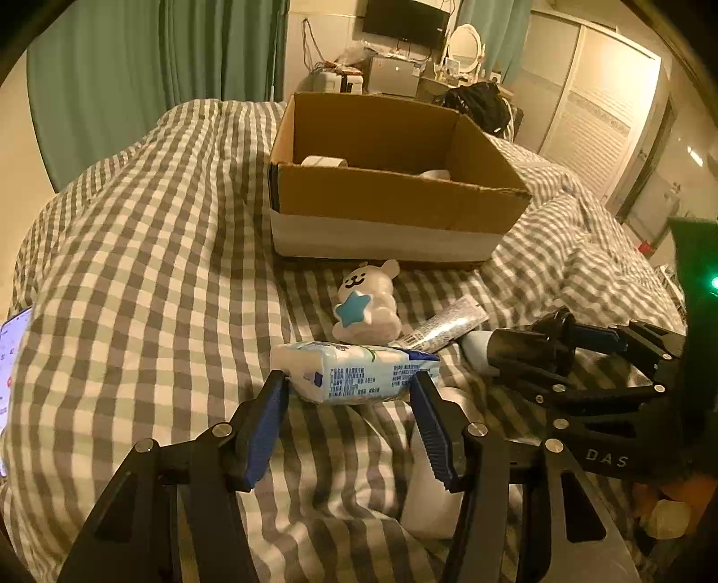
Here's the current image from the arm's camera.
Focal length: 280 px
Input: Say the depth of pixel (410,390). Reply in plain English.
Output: Relative to the camera, pixel (410,390) sits at a depth of 0.113 meters.
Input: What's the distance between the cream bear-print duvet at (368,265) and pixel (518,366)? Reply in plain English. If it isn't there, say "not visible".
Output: not visible
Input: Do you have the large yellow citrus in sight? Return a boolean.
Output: False
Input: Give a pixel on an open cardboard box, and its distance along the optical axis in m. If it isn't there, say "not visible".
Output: (395,211), 0.192 meters
